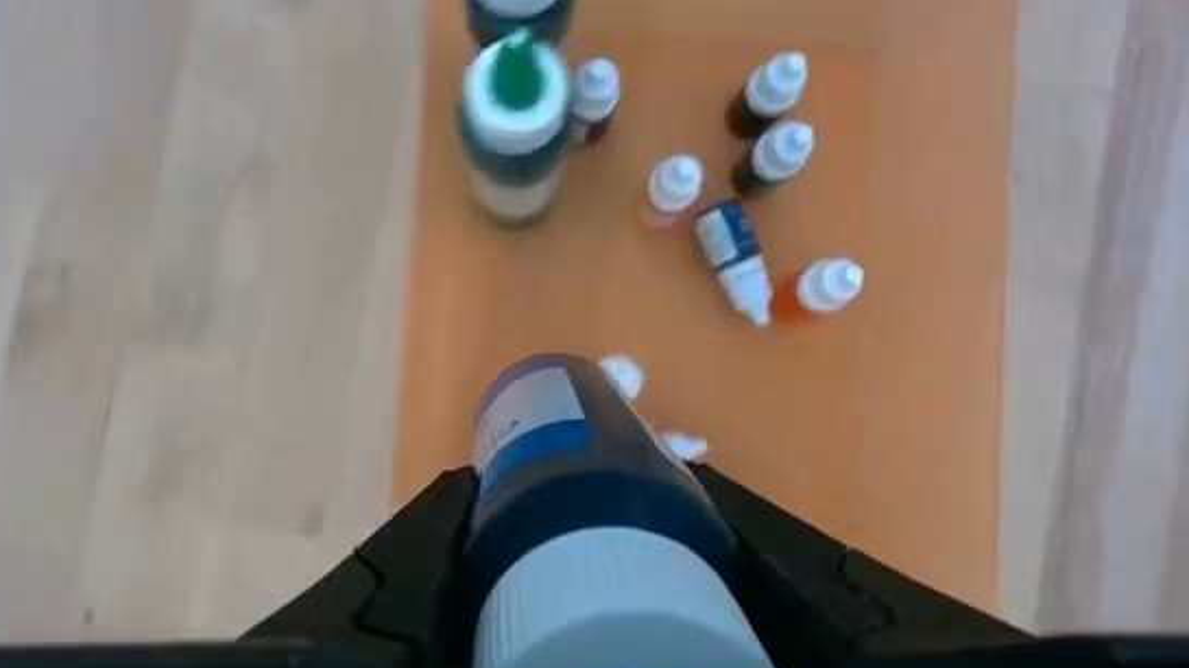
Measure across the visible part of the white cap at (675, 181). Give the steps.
Actual size ≈ 2.0 cm
Edges: (675, 156), (675, 212)
Size in pixels = 212 - 156 = 56 px
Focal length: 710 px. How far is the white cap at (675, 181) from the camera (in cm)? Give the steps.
Depth = focal length × actual size / size in pixels = 710 × 2.0 / 56 = 25.4 cm
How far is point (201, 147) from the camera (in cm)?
28.5
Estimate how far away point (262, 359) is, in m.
0.280
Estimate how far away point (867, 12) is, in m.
0.285
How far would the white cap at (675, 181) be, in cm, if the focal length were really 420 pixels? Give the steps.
Depth = focal length × actual size / size in pixels = 420 × 2.0 / 56 = 15.0 cm
